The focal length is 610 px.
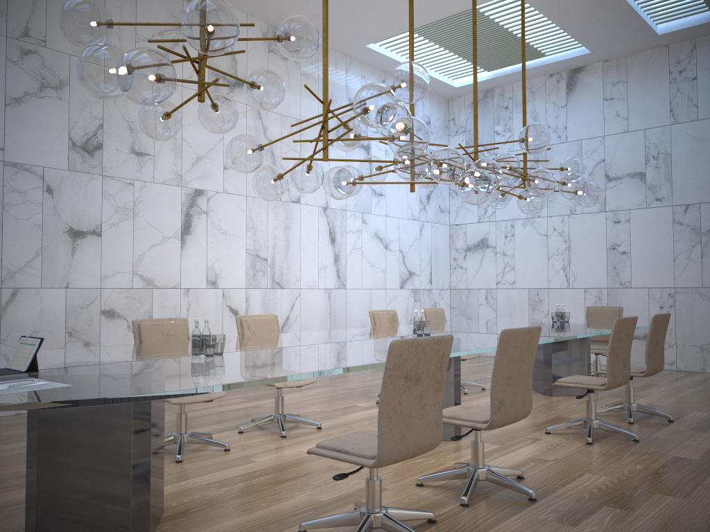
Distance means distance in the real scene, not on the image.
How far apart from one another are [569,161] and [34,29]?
588cm

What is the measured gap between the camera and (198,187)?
7.73 meters

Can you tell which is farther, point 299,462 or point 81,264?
point 81,264

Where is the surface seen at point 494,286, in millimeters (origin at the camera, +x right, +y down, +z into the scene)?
(2567, 378, 11355)

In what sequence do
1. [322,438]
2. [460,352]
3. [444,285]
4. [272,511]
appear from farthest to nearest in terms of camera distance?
[444,285] > [322,438] > [460,352] > [272,511]

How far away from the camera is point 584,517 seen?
10.7ft

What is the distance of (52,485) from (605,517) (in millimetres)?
2776

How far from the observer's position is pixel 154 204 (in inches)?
286

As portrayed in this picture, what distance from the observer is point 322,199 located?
9.40 meters

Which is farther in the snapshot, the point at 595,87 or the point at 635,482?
the point at 595,87

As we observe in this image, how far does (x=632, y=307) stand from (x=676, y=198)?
1.79m

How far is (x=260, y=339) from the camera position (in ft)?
15.6

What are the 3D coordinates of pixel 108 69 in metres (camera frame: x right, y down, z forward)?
(-1.24, -0.99, 3.08)

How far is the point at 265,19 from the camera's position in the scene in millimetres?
8565

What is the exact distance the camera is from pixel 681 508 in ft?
11.1

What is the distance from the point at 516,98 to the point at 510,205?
1.94 metres

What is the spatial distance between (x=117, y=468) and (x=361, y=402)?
13.3 ft

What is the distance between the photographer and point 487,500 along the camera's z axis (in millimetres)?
3540

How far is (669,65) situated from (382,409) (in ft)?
29.7

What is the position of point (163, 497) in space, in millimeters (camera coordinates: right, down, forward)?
(-1120, 1360, 3605)

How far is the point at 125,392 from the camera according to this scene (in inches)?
89.3

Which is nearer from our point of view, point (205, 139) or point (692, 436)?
point (692, 436)

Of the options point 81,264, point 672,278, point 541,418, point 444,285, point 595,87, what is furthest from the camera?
point 444,285
